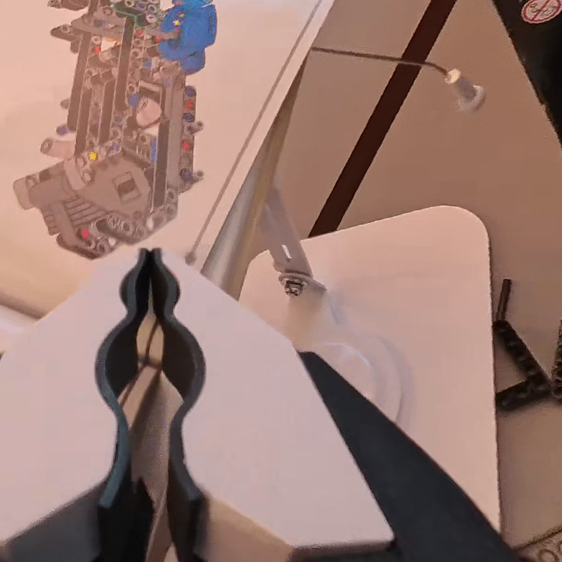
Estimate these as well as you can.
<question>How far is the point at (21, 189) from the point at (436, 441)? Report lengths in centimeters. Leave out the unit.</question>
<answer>23.1</answer>
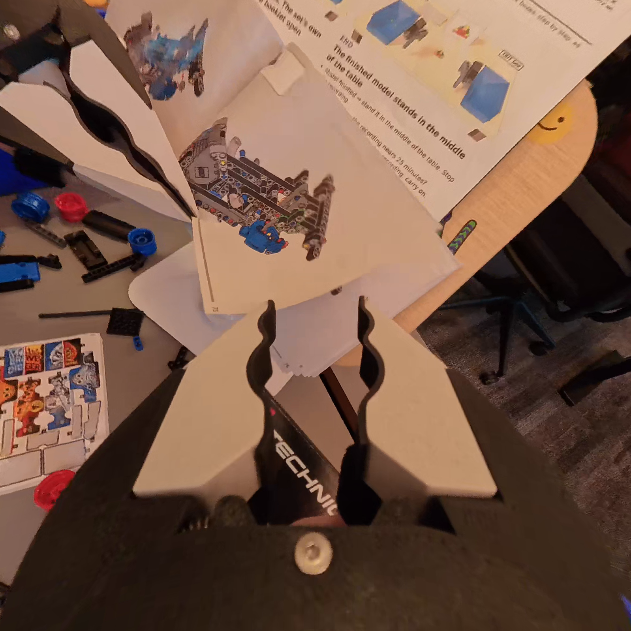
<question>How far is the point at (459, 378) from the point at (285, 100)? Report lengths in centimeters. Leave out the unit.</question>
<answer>21.2</answer>
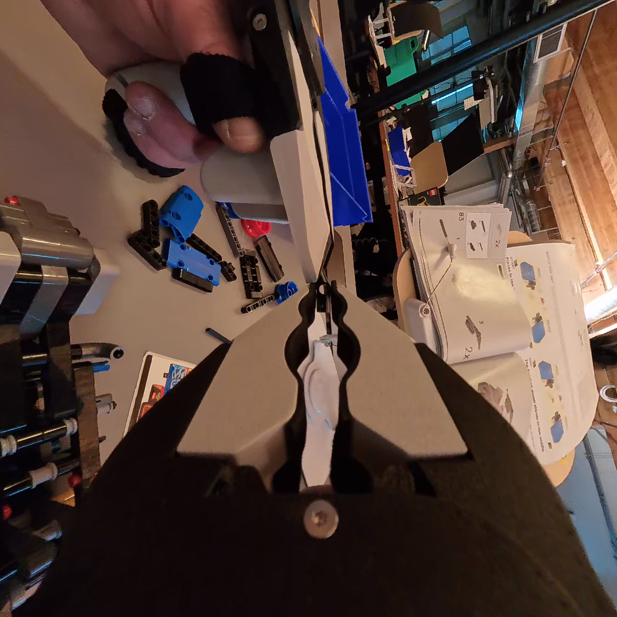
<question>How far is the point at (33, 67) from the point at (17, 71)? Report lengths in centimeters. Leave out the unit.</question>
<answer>1.2</answer>
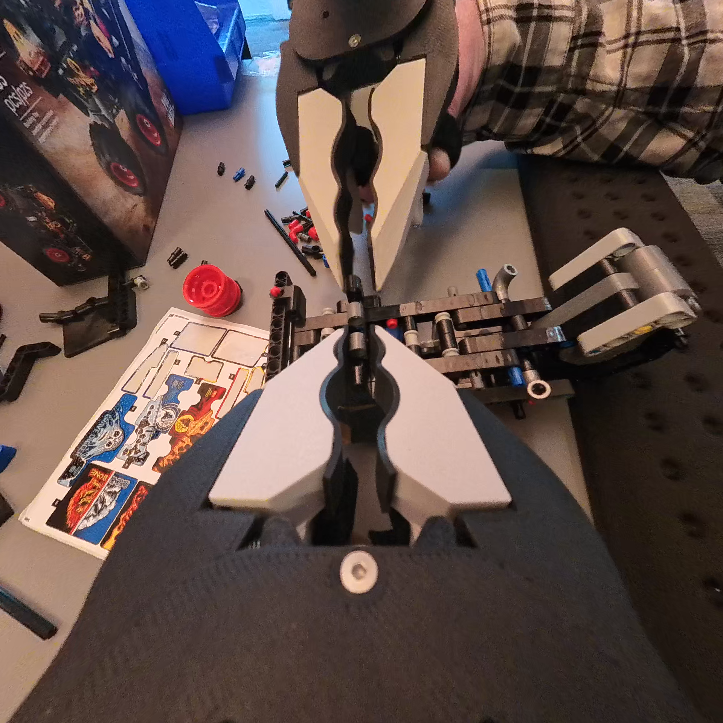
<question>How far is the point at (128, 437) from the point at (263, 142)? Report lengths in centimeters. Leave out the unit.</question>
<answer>33.2</answer>
